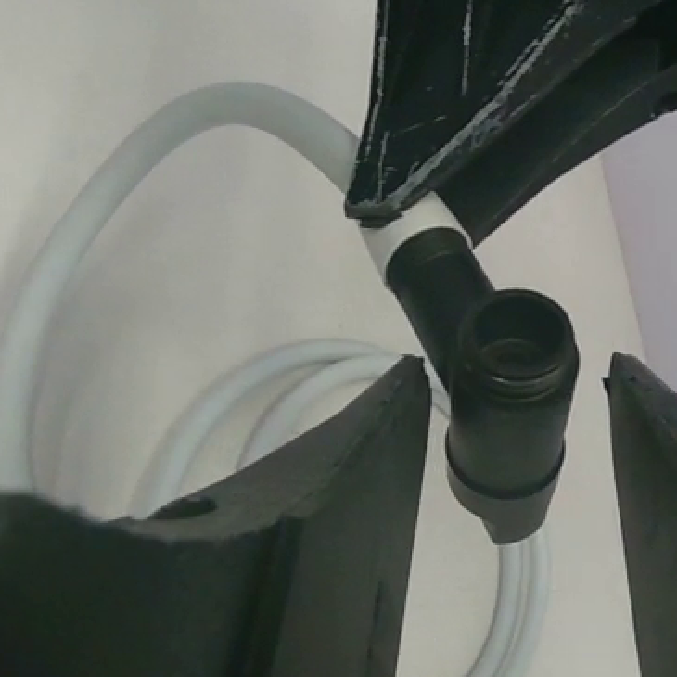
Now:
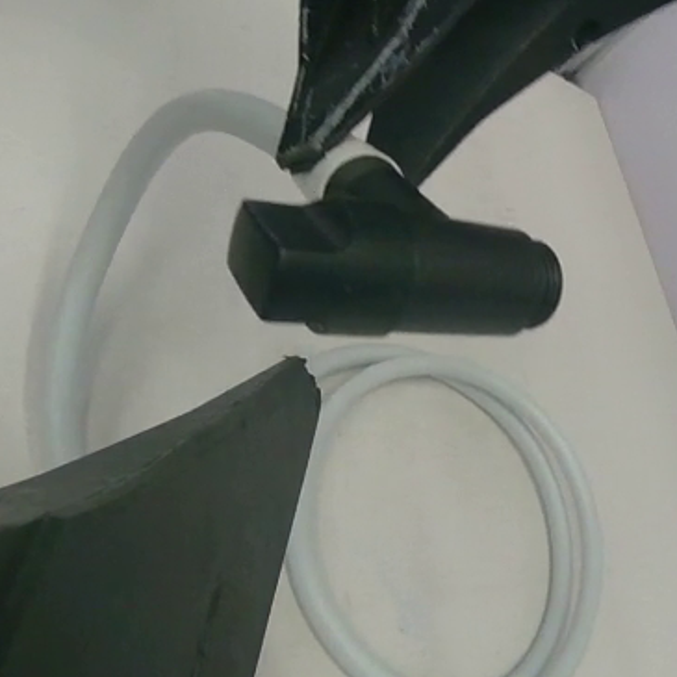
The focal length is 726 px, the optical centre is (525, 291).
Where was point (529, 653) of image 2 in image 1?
[475, 676]
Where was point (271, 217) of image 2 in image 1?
moved
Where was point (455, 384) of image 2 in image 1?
hidden
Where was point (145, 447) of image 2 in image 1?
on the gripper
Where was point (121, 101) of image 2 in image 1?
[109, 54]
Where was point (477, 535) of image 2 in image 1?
[435, 548]
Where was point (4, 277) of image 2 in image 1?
out of view
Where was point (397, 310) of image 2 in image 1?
moved
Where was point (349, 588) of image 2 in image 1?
hidden
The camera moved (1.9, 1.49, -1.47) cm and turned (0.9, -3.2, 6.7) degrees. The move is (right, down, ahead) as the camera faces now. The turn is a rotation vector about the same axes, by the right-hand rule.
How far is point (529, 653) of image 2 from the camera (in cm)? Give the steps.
Match in image 1: (475, 676)
Lens distortion: small
Corrected for the turn = (475, 676) rotated by (-0.9, 3.2, -6.7) degrees = (562, 691)
Parallax in y = 691 - 653 = 38 px
Pixels from centre = 691 - 291 = 400 px
Depth = (focal length * move down - pixels from centre * move ahead) / parallax = (726 * 1.49 - 400 * (-1.47)) / 38 = (1081.74 - (-588)) / 38 = 1669.74 / 38 = 43.9 cm
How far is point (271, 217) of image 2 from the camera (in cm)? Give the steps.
Match in image 1: it moved, so can't triangulate
Estimated depth: about 12.1 cm
